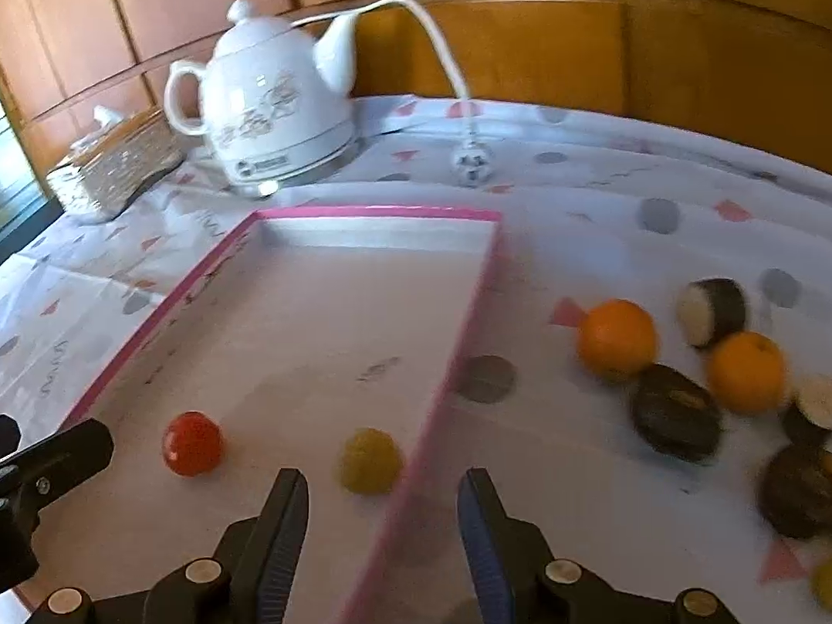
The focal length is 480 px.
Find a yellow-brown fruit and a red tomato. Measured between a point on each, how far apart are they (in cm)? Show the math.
Yellow-brown fruit: pixel (369, 459), depth ≈ 18.3 cm
Red tomato: pixel (193, 442), depth ≈ 20.1 cm
Difference across the image ≈ 8.1 cm
Depth difference = 20.1 - 18.3 = 1.8 cm
Distance = √(difference across the image² + depth difference²) = √(8.1² + 1.8²) = 8.3 cm
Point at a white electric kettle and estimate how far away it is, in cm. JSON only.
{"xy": [277, 117], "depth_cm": 38.4}
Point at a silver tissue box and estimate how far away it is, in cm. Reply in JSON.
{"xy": [113, 171], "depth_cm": 51.6}
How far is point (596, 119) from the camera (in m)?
0.366
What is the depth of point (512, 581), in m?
0.076
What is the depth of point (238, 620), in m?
0.066
